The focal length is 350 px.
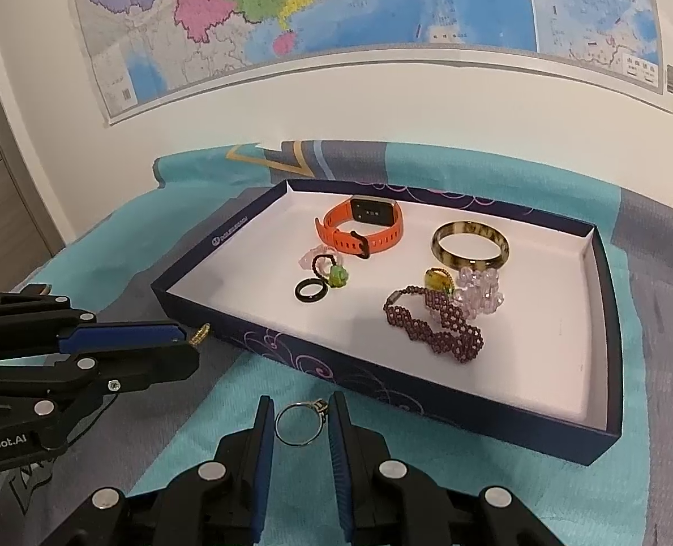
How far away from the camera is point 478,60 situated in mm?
273

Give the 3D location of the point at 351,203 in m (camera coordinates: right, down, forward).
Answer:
(0.014, -0.062, 0.304)

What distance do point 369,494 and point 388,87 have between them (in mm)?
372

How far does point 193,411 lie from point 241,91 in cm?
42.0

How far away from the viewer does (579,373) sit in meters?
0.16

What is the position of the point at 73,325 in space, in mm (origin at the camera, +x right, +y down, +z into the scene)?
(-119, 20, 123)

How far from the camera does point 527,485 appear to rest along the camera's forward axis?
118 mm

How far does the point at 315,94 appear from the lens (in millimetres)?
381

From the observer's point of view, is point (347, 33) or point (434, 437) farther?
point (347, 33)

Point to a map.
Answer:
(354,3)

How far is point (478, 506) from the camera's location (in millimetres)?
62

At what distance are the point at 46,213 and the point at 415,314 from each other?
148.9cm

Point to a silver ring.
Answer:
[300,424]

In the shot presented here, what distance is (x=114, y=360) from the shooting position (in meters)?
0.11

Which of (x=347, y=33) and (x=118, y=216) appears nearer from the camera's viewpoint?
(x=347, y=33)

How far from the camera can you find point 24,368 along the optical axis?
0.08 meters

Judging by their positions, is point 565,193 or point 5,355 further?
point 565,193

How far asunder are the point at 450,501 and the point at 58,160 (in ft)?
4.29

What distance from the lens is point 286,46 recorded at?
0.35 meters
